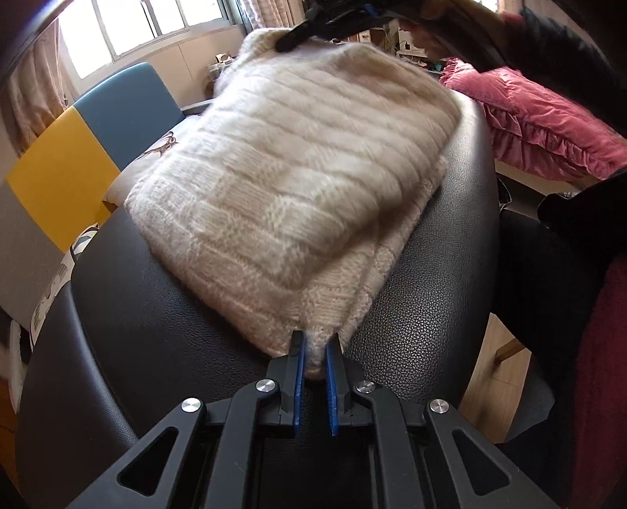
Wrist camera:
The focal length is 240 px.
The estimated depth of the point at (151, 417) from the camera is 5.3 inches.
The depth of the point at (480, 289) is 5.7 inches.
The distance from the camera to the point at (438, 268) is 6.3 inches.
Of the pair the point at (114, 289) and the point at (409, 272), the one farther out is the point at (114, 289).
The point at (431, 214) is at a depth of 7.4 inches.
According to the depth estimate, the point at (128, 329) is 7.3 inches from the camera.
